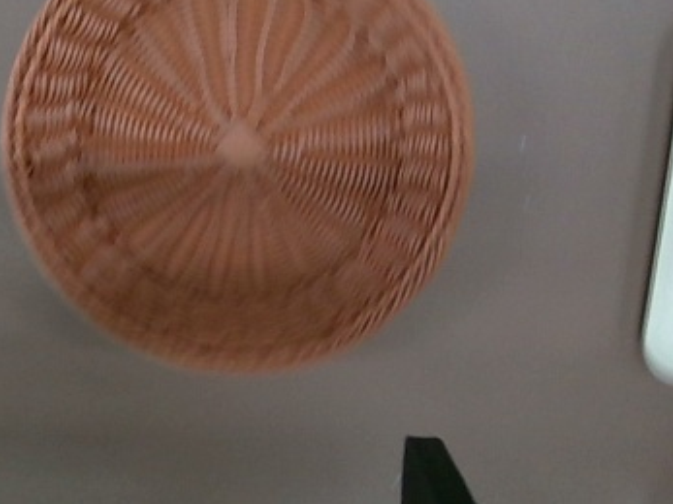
In this picture, how far from the camera is the spot at (637, 142) in mm? 547
please estimate depth for the spot at (127, 400)
Answer in mm. 565
Find the distance between the spot at (247, 303) and the camera. Answer in mm. 528
please estimate depth for the spot at (534, 452)
Answer in mm. 610
What's the distance from my viewpoint to the spot at (117, 349) in mm? 553
